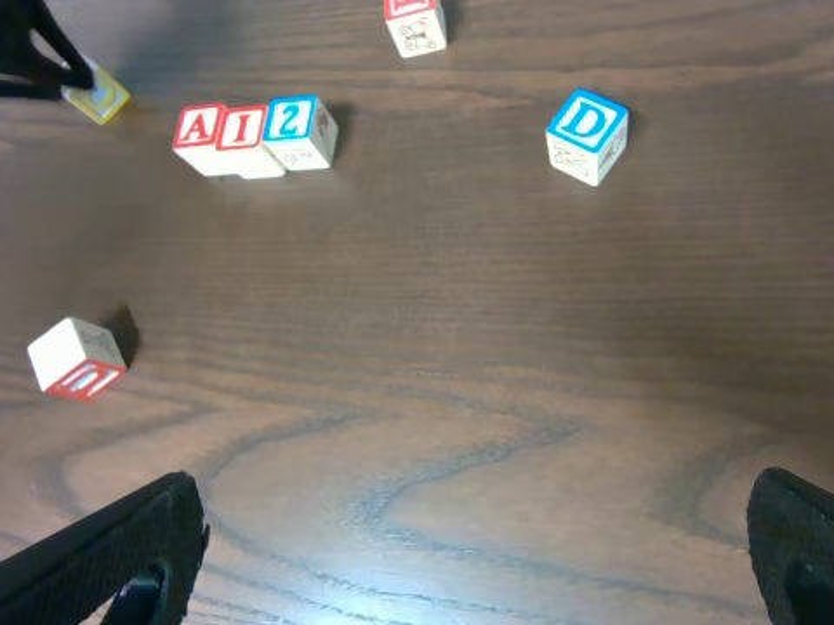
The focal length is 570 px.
What is the full left/right, up/down, forward/back move of the jaws toward the block at pixel [586, 131]? Measure in cm.
right 5.6, up 3.7 and forward 21.1

How far left or right of the fingertips is the plain cube at pixel [247, 157]? Measure in cm.
left 12.7

How much farther forward along the approach axis is the plain cube at pixel [247, 157] than the fingertips? Measure in cm. Number only.
25.5

